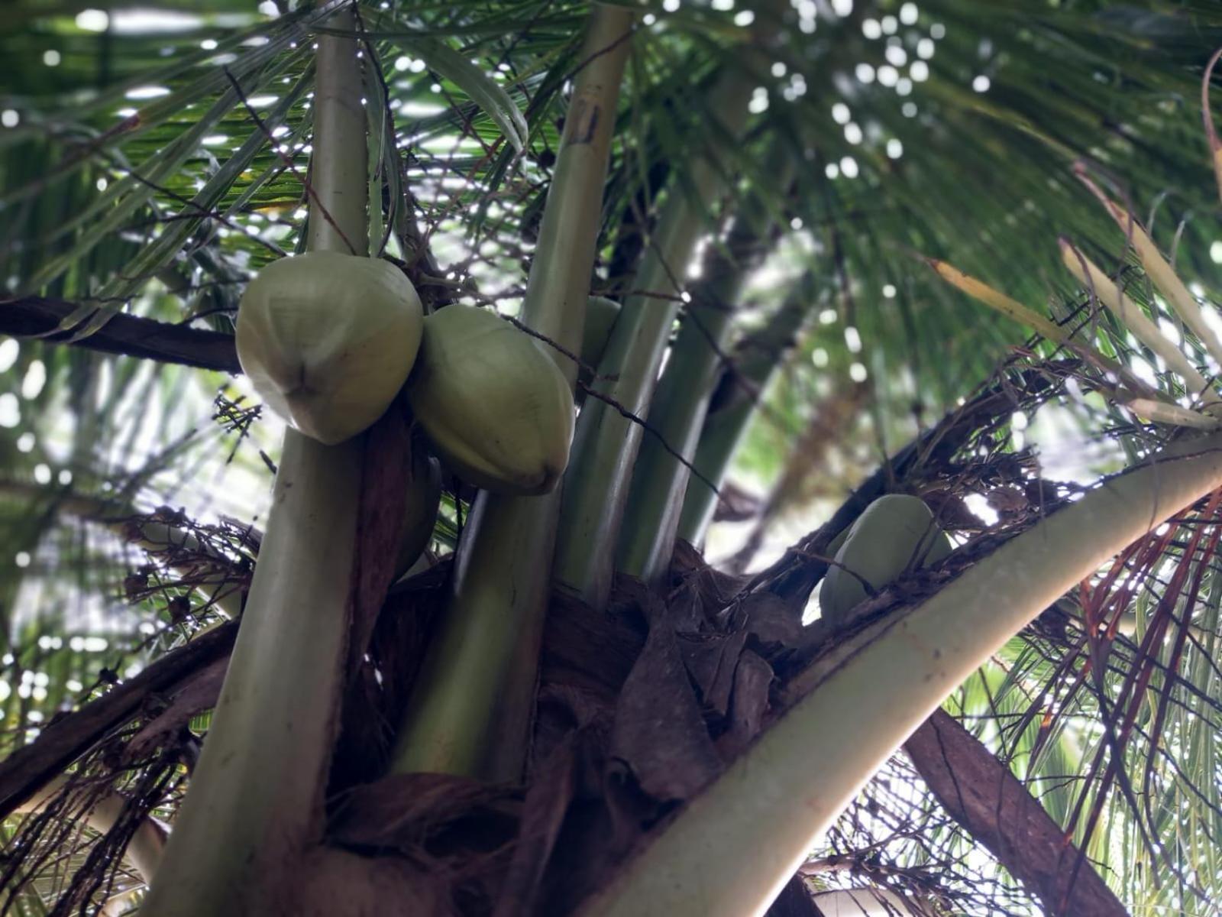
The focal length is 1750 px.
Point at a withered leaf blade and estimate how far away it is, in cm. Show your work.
Location: (663, 719)
Opposite edges: (648, 594), (672, 798)
Apparent size = sqrt((672 - 648)^2 + (798 - 594)^2) = 205 px
Actual size: about 22.2 cm
Depth = focal length * actual size / apparent size = 1750 * 22.2 / 205 = 189.5 cm
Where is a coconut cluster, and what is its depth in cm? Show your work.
Location: (391, 348)
Opposite edges: (242, 301), (570, 440)
Apparent size = sqrt((570 - 242)^2 + (440 - 301)^2) = 356 px
Actual size: about 39.3 cm
Depth = focal length * actual size / apparent size = 1750 * 39.3 / 356 = 193.2 cm
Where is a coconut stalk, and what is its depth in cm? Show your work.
Location: (637, 364)
Opposite edges: (568, 590), (749, 56)
Apparent size = sqrt((749 - 568)^2 + (590 - 56)^2) = 564 px
Actual size: about 75.8 cm
Depth = focal length * actual size / apparent size = 1750 * 75.8 / 564 = 235.2 cm
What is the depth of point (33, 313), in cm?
207.6
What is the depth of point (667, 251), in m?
2.57
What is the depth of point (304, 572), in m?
1.89
